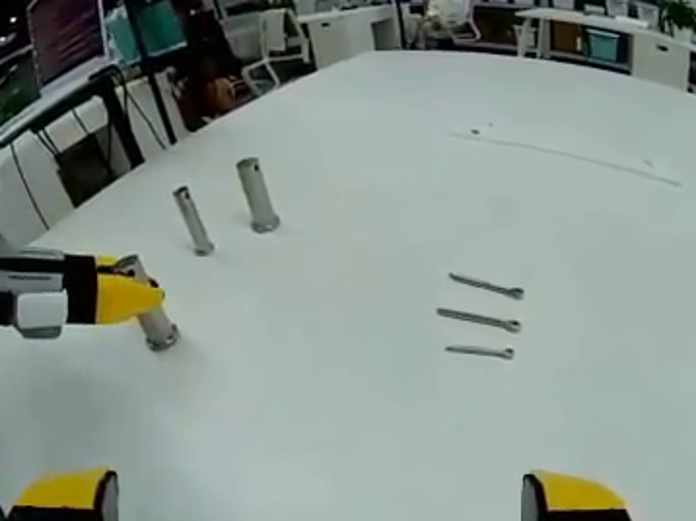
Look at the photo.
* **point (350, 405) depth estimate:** 20.8 cm
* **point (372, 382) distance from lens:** 21.9 cm
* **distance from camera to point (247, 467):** 18.4 cm
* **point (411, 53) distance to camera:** 100.4 cm
